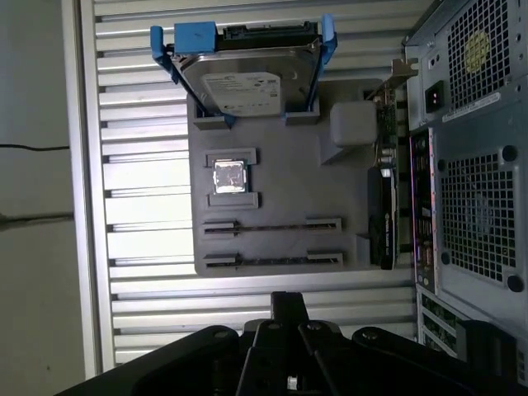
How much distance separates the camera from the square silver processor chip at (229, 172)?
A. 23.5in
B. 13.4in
B
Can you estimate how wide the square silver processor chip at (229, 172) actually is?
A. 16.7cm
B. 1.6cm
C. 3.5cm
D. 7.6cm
C
